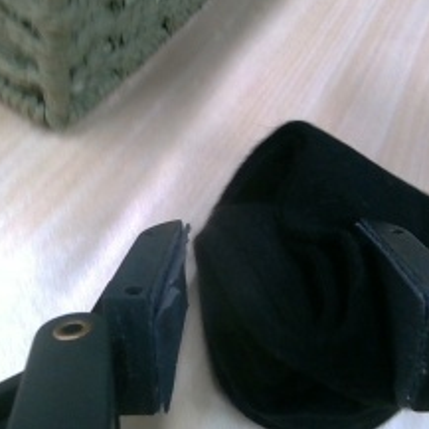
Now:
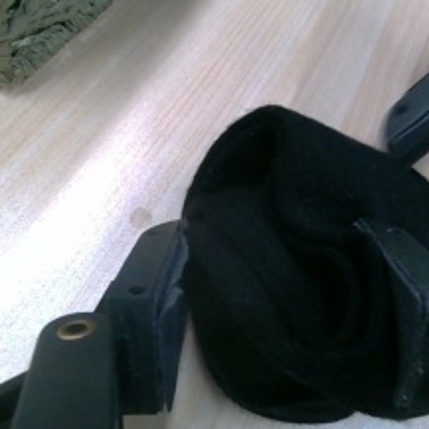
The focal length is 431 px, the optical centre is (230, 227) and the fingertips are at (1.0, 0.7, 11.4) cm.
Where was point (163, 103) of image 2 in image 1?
[204, 146]
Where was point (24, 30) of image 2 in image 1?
[82, 78]
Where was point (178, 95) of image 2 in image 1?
[218, 138]
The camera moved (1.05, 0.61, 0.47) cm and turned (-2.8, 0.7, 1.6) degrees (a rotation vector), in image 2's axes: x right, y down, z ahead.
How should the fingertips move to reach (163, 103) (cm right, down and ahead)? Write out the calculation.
In image 1: (204, 146)
Lens distortion: small
Corrected for the turn = (204, 146) rotated by (2.8, -0.7, -1.6) degrees = (196, 125)
Shift in x = 196 - 163 = 33 px
Pixels from centre = 196 - 230 = -34 px
Depth = (focal length · move right - pixels from centre · move ahead) / shift = (431 · 1.05 - (-34) · 0.47) / 33 = (452.55 - (-15.98)) / 33 = 468.53 / 33 = 14.2 cm
Right of the camera = (x - centre x) · depth / focal length = (163 - 230) · 14.2 / 431 = -2.2 cm
Down from the camera = (y - centre y) · depth / focal length = (103 - 227) · 14.2 / 431 = -4.1 cm
From the fingertips = (right, down, depth) - fingertips = (-2.2, -4.1, 14.2) - (1.0, 0.7, 11.4) = (-3.2, -4.8, 2.8) cm
Would closing now pinch that exact spot? no
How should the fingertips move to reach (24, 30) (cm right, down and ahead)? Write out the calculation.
In image 1: (82, 78)
Lens distortion: small
Corrected for the turn = (82, 78) rotated by (2.8, -0.7, -1.6) degrees = (69, 58)
Shift in x = 69 - 24 = 45 px
Pixels from centre = 69 - 230 = -161 px
Depth = (focal length · move right - pixels from centre · move ahead) / shift = (431 · 1.05 - (-161) · 0.47) / 45 = (452.55 - (-75.67)) / 45 = 528.22 / 45 = 11.7 cm
Right of the camera = (x - centre x) · depth / focal length = (24 - 230) · 11.7 / 431 = -5.6 cm
Down from the camera = (y - centre y) · depth / focal length = (30 - 227) · 11.7 / 431 = -5.3 cm
From the fingertips = (right, down, depth) - fingertips = (-5.6, -5.3, 11.7) - (1.0, 0.7, 11.4) = (-6.6, -6.0, 0.3) cm
Would closing now pinch that exact spot? no
